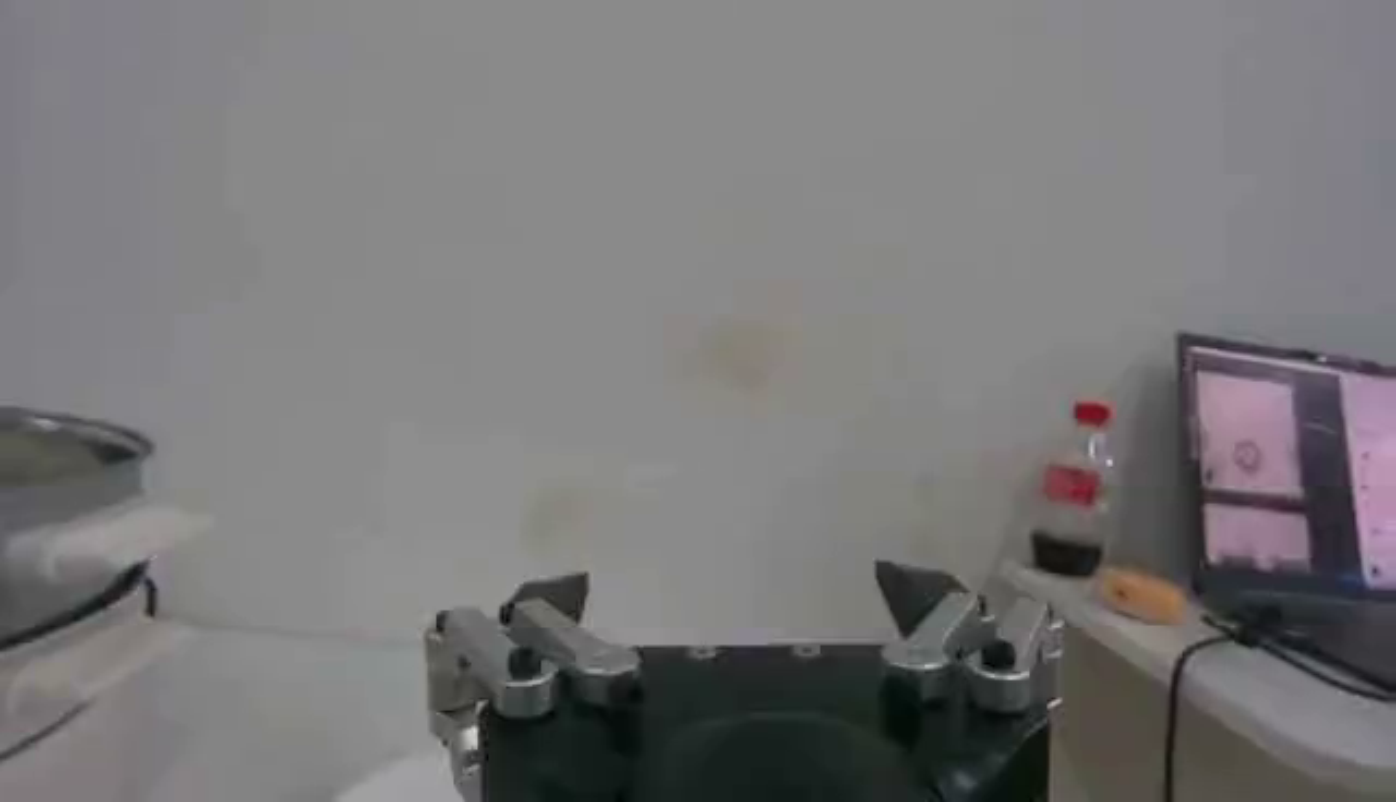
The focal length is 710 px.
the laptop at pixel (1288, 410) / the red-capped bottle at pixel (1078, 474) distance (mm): 251
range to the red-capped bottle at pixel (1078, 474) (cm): 66.4
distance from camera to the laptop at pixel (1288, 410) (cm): 71.0
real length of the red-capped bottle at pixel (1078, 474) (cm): 16.6
